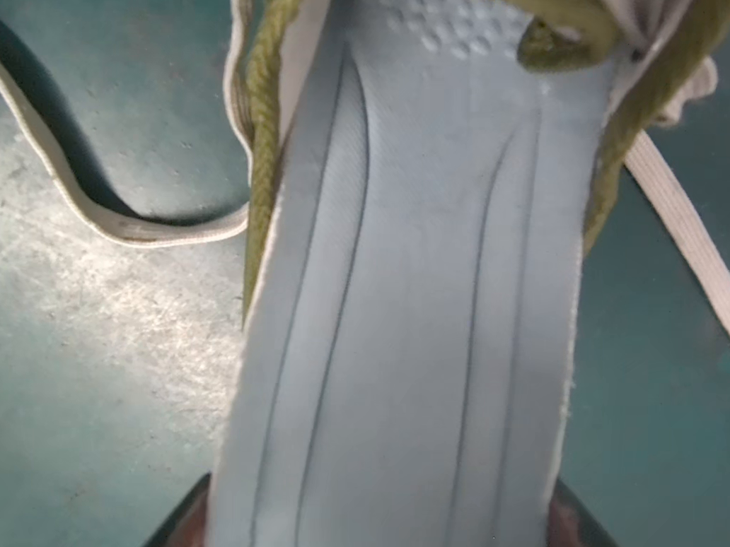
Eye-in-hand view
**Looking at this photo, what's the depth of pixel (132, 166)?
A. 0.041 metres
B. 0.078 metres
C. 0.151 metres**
C. 0.151 metres

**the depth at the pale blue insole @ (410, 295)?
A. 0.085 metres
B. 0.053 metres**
A. 0.085 metres

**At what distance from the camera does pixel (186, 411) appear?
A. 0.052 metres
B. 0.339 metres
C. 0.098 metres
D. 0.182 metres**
D. 0.182 metres

